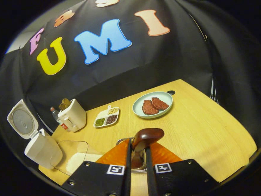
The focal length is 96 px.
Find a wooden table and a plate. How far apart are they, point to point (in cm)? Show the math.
Wooden table: pixel (206, 133), depth: about 21.0 cm
Plate: pixel (138, 109), depth: about 45.9 cm
Gap across the image: about 20.8 cm
Depth gap = 45.9 - 21.0 = 24.9 cm
Total distance = sqrt(gap across the image^2 + depth gap^2) = sqrt(20.8^2 + 24.9^2) = 32.4 cm
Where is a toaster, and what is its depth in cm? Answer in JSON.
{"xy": [73, 117], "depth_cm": 45.6}
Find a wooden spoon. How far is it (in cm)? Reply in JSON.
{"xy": [147, 135], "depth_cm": 8.6}
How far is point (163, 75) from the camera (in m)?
0.596
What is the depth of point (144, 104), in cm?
46.4
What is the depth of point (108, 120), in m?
0.473
